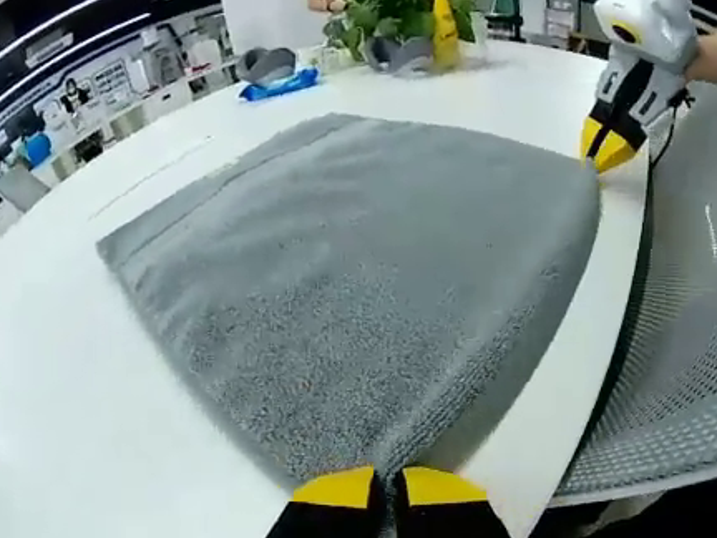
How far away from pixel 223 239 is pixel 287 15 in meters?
3.370

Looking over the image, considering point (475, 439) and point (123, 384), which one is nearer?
point (475, 439)

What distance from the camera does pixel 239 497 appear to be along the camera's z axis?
4.60 inches

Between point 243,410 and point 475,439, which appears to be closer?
point 475,439

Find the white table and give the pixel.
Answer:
(48, 435)

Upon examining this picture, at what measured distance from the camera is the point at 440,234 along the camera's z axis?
0.712ft

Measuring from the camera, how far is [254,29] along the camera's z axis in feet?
9.266

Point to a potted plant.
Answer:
(400, 12)

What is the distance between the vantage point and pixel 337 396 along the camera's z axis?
143 mm

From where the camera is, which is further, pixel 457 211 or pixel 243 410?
pixel 457 211

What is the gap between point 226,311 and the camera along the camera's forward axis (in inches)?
7.54

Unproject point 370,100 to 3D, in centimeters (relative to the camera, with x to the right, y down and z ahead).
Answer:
(1.3, -26.6, 50.9)

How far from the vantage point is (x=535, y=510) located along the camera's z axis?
0.312ft

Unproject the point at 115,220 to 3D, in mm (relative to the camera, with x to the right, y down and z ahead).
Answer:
(-304, -69, 358)

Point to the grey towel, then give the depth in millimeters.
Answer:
(356, 278), 197 millimeters

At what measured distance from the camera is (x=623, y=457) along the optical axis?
0.291 ft

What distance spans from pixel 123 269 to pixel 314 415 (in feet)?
0.771

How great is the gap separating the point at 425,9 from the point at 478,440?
31.81 inches

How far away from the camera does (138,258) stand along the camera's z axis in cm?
26.7

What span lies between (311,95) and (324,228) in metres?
0.482

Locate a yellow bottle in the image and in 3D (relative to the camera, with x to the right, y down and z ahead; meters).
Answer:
[445, 29], at (0.168, -0.531, 0.620)
